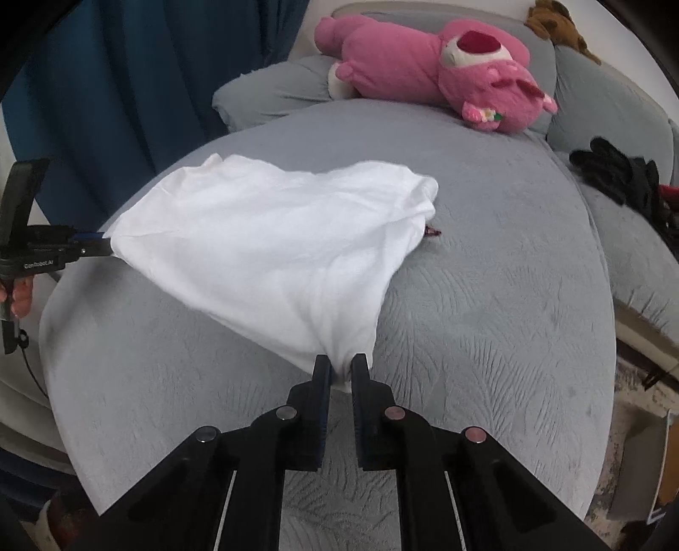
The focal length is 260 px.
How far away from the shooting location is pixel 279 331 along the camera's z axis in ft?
0.44

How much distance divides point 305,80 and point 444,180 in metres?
0.53

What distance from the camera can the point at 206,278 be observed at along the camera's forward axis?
0.515ft

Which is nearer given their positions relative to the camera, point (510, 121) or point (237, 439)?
point (237, 439)

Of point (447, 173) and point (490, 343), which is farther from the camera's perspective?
point (447, 173)

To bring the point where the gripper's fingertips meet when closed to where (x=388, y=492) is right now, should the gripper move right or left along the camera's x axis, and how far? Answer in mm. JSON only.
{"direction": "right", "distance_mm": 24}

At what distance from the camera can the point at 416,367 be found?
14.7cm

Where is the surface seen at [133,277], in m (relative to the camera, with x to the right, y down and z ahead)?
(-0.212, -0.015, 0.208)

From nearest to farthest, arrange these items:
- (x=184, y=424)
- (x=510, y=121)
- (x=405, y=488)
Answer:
(x=405, y=488), (x=184, y=424), (x=510, y=121)

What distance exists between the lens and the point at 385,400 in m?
0.09

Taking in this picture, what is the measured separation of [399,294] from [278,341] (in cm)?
8.9

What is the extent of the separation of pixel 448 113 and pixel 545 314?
0.54 metres

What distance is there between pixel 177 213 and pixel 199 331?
11.6 centimetres

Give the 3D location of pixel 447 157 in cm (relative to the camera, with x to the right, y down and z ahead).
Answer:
(15.1, -19.0, 30.8)

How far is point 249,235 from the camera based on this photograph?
17.1cm

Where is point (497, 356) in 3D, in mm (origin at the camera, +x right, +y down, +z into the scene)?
(103, 41, 144)

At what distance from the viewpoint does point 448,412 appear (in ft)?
0.42

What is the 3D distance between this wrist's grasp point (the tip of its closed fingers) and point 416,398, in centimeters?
4.9

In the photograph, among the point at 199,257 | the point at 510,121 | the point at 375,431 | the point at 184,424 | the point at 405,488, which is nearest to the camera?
the point at 405,488

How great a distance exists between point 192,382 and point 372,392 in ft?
0.41

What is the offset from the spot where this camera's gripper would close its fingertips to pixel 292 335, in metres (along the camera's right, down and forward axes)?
(-0.025, -0.015, 0.004)

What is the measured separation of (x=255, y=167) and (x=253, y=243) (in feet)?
0.34

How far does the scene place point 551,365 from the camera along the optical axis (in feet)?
0.44

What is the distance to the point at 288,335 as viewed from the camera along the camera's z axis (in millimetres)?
133

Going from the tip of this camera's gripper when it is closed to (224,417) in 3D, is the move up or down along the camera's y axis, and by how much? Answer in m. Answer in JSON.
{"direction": "down", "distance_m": 0.037}

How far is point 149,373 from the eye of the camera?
0.15 m

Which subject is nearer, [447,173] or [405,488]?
[405,488]
